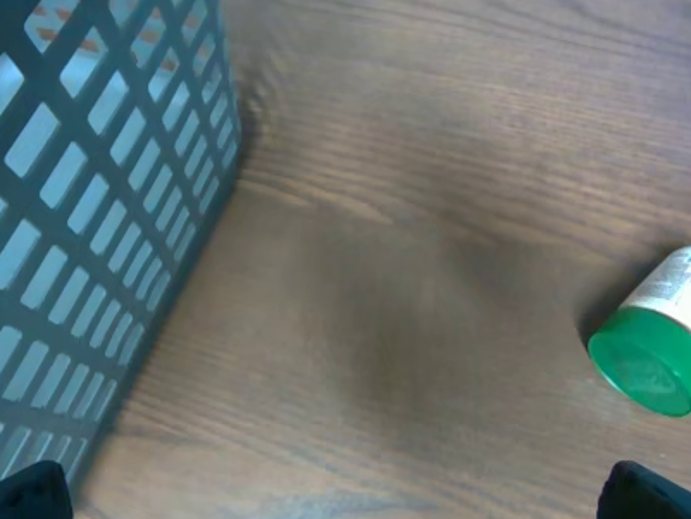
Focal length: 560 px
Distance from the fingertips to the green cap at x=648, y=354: 10.6 in.
